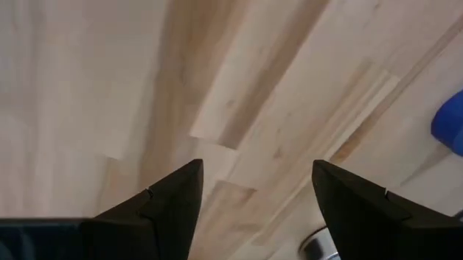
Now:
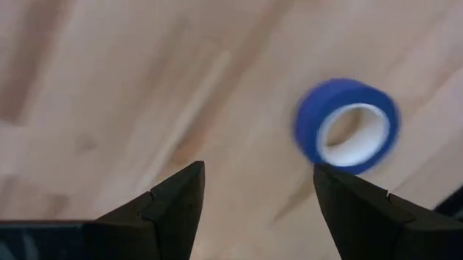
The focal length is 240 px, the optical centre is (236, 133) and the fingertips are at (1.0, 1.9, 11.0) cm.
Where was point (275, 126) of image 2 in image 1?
[418, 125]
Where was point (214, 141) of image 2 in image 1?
[366, 141]
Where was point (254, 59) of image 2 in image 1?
[415, 79]
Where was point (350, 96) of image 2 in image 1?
out of view
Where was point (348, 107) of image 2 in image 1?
out of view
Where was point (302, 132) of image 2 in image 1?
[440, 127]
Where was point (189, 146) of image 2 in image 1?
[349, 146]
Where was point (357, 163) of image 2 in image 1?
out of view
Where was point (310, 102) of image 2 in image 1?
[450, 104]
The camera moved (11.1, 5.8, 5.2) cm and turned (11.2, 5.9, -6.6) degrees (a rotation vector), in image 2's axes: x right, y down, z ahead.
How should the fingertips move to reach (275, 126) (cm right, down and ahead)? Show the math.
Match in image 1: (418, 125)
Lens distortion: small
With the camera's turn undone = (418, 125) rotated by (-11.2, -5.9, 6.6) degrees = (382, 190)
Parallax in x = 382 - 275 = 107 px
Pixels from centre = 382 - 236 = 146 px
Depth = (focal length · move right - pixels from centre · move ahead) / parallax = (240 · 11.1 - 146 · 5.2) / 107 = (2664 - 759.2) / 107 = 1904.8 / 107 = 17.8 cm
Right of the camera = (x - centre x) · depth / focal length = (275 - 236) · 17.8 / 240 = 2.9 cm
Down from the camera = (y - centre y) · depth / focal length = (126 - 133) · 17.8 / 240 = -0.5 cm
From the fingertips = (right, down, depth) - fingertips = (2.9, -0.5, 17.8) - (1.0, 1.9, 11.0) = (1.9, -2.4, 6.8) cm
Between the fingers? no
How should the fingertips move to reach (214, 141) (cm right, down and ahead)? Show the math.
Match in image 1: (366, 141)
Lens distortion: small
With the camera's turn undone = (366, 141) rotated by (-11.2, -5.9, 6.6) degrees = (335, 201)
Parallax in x = 335 - 214 = 121 px
Pixels from centre = 335 - 236 = 99 px
Depth = (focal length · move right - pixels from centre · move ahead) / parallax = (240 · 11.1 - 99 · 5.2) / 121 = (2664 - 514.8) / 121 = 2149.2 / 121 = 17.8 cm
Right of the camera = (x - centre x) · depth / focal length = (214 - 236) · 17.8 / 240 = -1.6 cm
Down from the camera = (y - centre y) · depth / focal length = (141 - 133) · 17.8 / 240 = 0.6 cm
From the fingertips = (right, down, depth) - fingertips = (-1.6, 0.6, 17.8) - (1.0, 1.9, 11.0) = (-2.6, -1.3, 6.8) cm
Between the fingers? no
